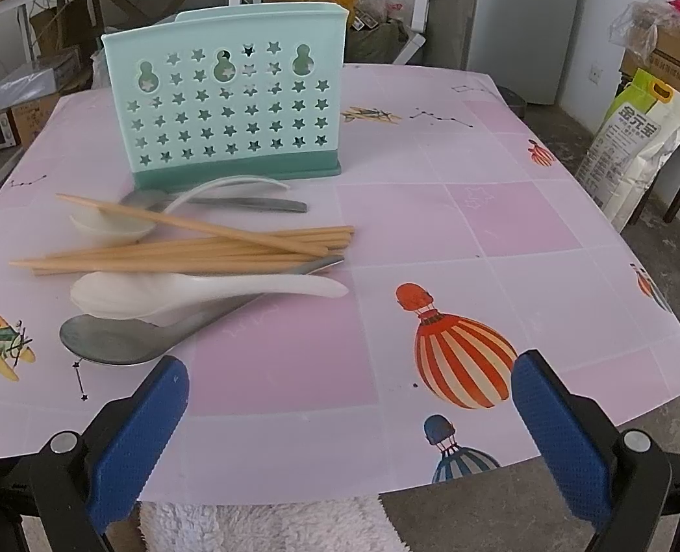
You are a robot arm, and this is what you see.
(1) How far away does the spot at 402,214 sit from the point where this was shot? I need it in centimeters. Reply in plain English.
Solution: Around 30.6 centimeters.
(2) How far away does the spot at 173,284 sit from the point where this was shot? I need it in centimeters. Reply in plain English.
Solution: Around 24.4 centimeters.
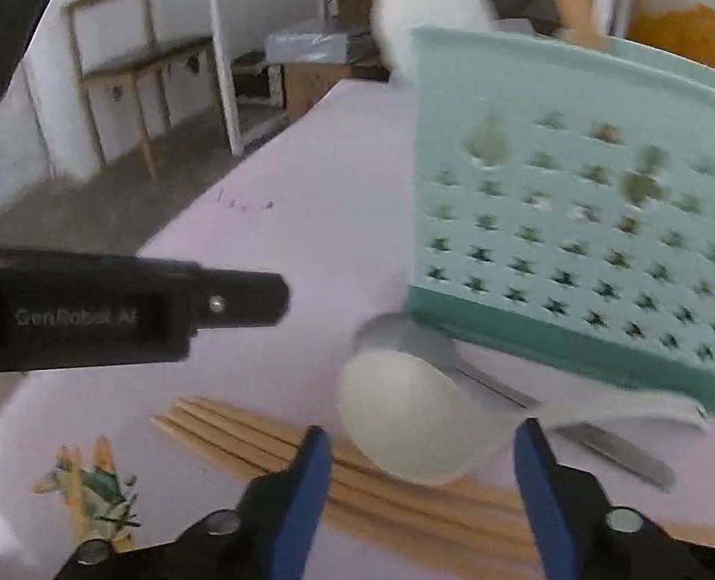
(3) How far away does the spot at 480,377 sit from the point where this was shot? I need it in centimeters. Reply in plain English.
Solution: Around 21.1 centimeters.
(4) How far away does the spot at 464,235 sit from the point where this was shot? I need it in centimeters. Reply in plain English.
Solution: Around 19.3 centimeters.
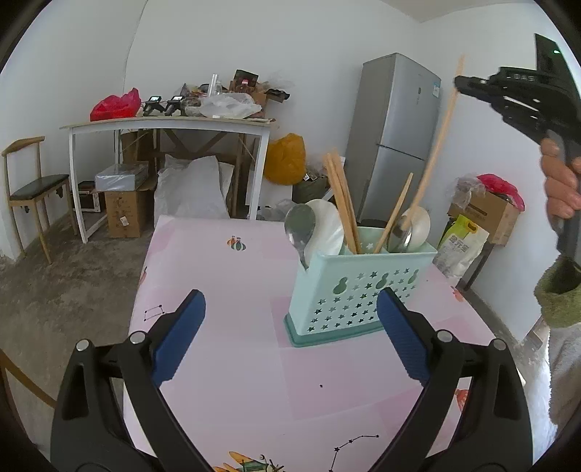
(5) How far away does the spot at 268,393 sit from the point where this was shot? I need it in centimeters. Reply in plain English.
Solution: Around 19.1 centimeters.
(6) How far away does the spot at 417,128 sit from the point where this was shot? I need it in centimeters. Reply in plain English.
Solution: Around 160.8 centimeters.
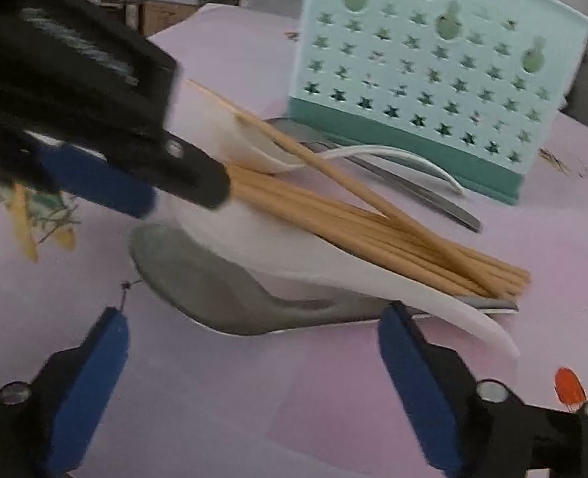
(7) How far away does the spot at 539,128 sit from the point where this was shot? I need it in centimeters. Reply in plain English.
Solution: Around 23.2 centimeters.
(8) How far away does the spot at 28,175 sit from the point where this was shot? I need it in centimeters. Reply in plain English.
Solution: Around 11.1 centimeters.
